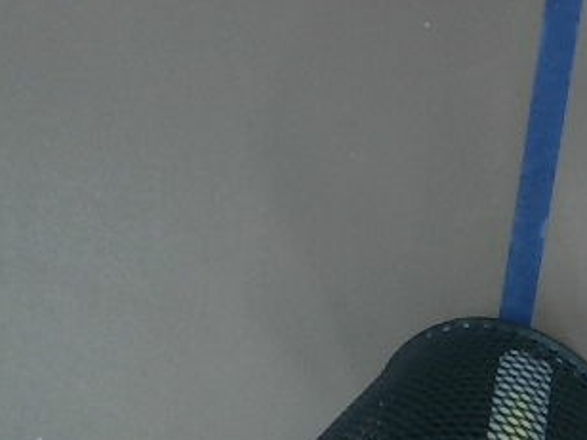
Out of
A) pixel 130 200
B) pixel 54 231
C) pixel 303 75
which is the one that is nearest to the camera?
pixel 303 75

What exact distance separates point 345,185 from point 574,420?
95 millimetres

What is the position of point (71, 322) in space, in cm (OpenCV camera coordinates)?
(-8.2, 3.8, 34.5)

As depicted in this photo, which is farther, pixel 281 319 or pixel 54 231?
pixel 54 231

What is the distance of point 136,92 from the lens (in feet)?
0.99

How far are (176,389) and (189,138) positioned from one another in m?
0.09

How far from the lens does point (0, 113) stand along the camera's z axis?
0.34 metres

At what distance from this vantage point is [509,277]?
0.25 m

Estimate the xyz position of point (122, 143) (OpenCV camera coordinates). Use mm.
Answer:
(-58, -26, 311)

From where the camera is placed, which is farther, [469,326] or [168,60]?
[168,60]

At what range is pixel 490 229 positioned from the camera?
254 mm

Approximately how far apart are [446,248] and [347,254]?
0.03m

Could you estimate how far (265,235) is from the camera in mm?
292

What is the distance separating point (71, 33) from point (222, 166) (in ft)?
0.24

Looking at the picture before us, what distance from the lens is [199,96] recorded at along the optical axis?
0.29m

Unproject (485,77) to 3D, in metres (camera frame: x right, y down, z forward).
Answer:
(0.054, -0.040, 0.242)

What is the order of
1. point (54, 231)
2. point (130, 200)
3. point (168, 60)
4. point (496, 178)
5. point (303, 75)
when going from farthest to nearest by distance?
point (54, 231)
point (130, 200)
point (168, 60)
point (303, 75)
point (496, 178)

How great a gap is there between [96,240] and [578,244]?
0.566ft

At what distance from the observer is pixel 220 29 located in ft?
0.92

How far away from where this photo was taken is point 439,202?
0.26 meters

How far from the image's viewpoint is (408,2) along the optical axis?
0.812 ft

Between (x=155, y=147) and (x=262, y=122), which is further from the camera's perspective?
(x=155, y=147)

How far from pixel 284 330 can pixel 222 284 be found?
2.7 cm
